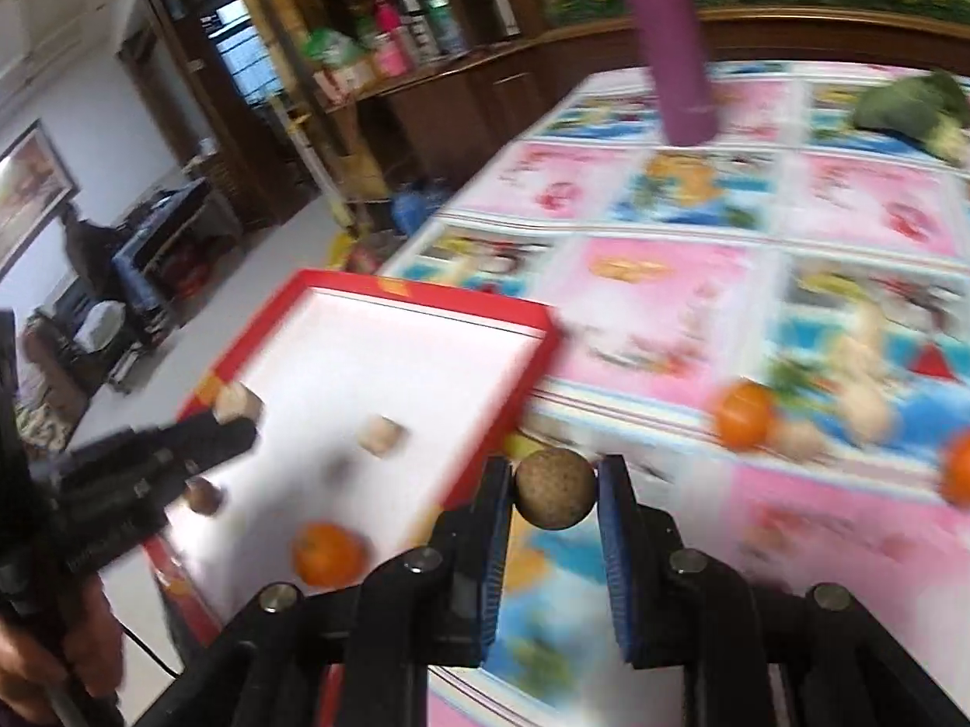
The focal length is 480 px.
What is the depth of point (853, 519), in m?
0.159
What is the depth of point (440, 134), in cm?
154.5
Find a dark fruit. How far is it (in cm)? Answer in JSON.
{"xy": [204, 497], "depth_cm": 24.6}
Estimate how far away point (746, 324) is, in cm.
24.7
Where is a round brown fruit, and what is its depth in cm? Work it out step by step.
Location: (555, 489)
Edge pixels: (555, 447), (555, 530)
Apparent size = 530 - 447 = 83 px
Actual size ≈ 2.1 cm
Distance from the camera = focal length × actual size / apparent size = 480 × 2.1 / 83 = 12.1 cm
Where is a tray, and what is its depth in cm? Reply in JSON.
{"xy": [433, 307], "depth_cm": 31.7}
